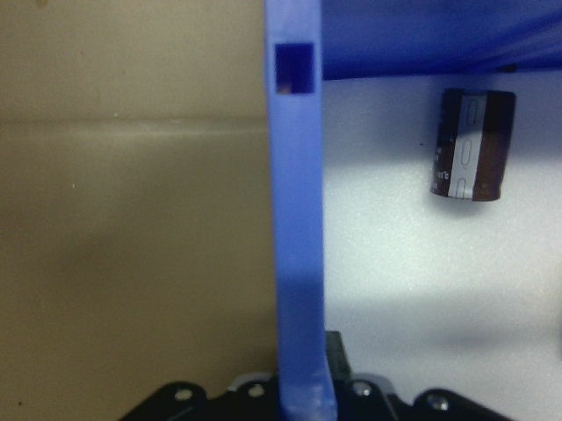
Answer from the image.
[INFO] pixel (276,405)/pixel (8,318) closer to camera: pixel (276,405)
[INFO] 3D dist pixel (226,252) to pixel (8,318): 149 mm
[INFO] pixel (484,366) distance to camera: 278 mm
[INFO] pixel (88,257) ↔ pixel (450,342) distance: 245 mm
[INFO] depth at pixel (202,224): 264 mm
